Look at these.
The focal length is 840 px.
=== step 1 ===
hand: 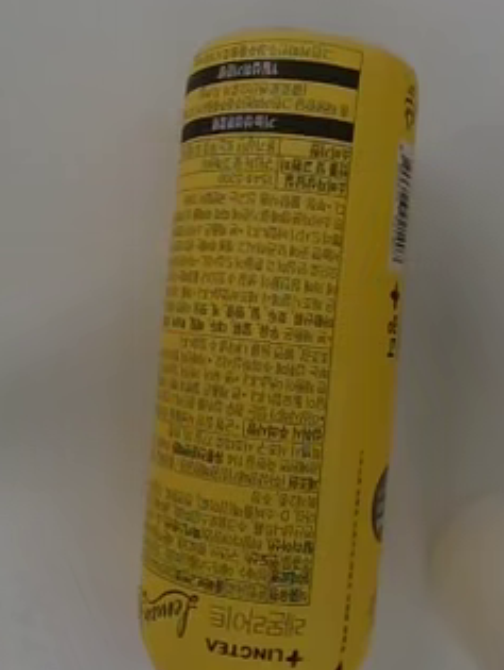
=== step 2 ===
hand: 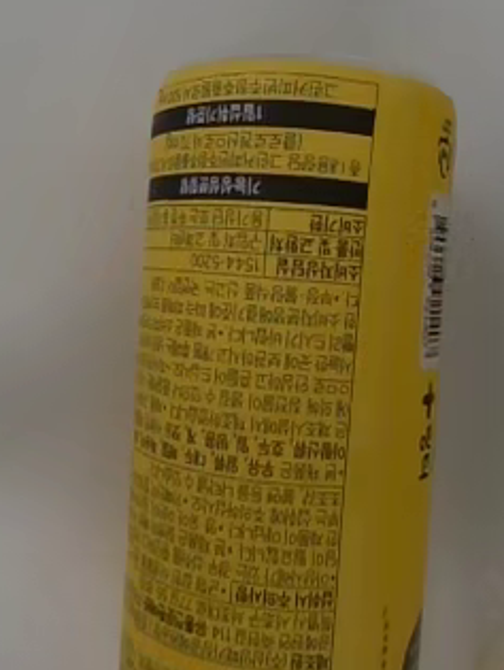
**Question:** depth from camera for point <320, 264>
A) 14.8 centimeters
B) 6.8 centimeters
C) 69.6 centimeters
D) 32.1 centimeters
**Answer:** A)

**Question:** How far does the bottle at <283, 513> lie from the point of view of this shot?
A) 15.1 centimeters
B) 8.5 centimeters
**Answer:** A)

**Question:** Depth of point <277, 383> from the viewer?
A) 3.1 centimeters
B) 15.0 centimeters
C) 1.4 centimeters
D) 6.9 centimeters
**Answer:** B)

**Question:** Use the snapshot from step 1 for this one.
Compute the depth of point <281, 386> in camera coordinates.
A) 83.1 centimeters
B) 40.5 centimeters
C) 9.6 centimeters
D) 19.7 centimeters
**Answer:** D)

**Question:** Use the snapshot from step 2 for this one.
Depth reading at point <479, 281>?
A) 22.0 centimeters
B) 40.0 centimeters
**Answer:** A)

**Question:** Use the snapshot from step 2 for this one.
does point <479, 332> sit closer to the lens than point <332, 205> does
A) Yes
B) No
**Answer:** B)

